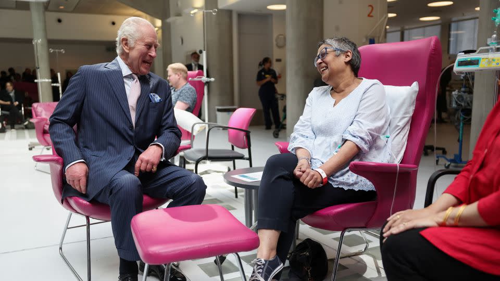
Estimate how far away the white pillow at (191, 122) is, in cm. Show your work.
Opposite edges: (174, 112), (205, 127)
Real size ≈ 33.6 cm
Size in the image = √((205 − 174)² + (127 − 112)²) = 34 px
Focal length ≈ 430 px
Depth = focal length × real size / size in the image = 430 × 33.6 / 34 = 424.9 cm
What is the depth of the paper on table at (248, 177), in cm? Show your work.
Opposite edges: (231, 176), (262, 171)
Real size ≈ 18.4 cm
Size in the image = √((262 − 231)² + (176 − 171)²) = 31 px
Depth = focal length × real size / size in the image = 430 × 18.4 / 31 = 255.2 cm
